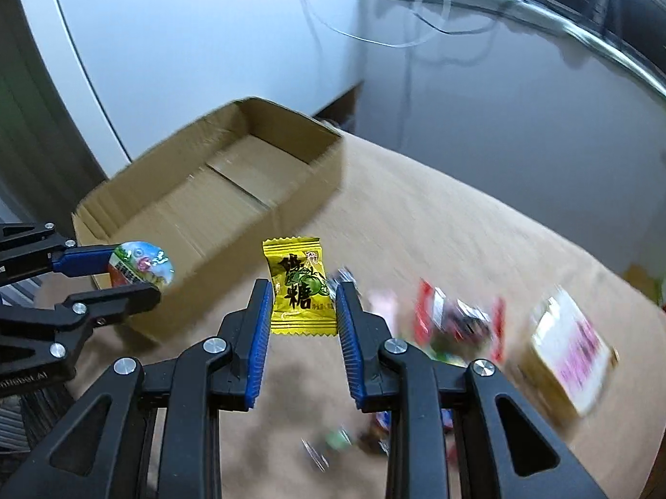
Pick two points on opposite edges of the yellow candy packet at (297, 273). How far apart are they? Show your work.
Physical size ≈ 4.3 cm
Endpoints: (294, 237), (304, 334)
Apparent size = √((304 - 294)² + (334 - 237)²) = 98 px
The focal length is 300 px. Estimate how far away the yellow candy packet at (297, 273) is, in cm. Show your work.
Depth = focal length · physical size / apparent size = 300 · 4.3 / 98 = 13.2 cm
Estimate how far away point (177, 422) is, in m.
0.049
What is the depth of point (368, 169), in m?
0.336
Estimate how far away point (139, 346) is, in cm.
22.2
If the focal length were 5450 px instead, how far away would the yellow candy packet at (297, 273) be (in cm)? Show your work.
Depth = focal length · physical size / apparent size = 5450 · 4.3 / 98 = 239.1 cm
